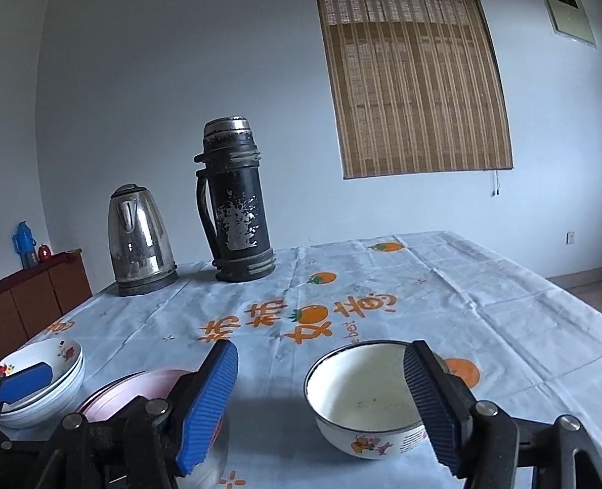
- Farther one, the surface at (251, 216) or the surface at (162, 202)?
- The surface at (162, 202), it's more distant.
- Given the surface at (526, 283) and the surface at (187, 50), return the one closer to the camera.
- It's the surface at (526, 283).
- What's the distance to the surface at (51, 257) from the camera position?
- 1.88 metres from the camera.
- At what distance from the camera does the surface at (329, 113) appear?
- It's about 1.76 metres away.
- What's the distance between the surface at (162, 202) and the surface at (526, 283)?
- ~2.08 metres
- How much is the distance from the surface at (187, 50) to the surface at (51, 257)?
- roughly 1.84 metres
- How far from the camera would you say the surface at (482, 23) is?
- The surface at (482, 23) sits about 1.50 metres away.
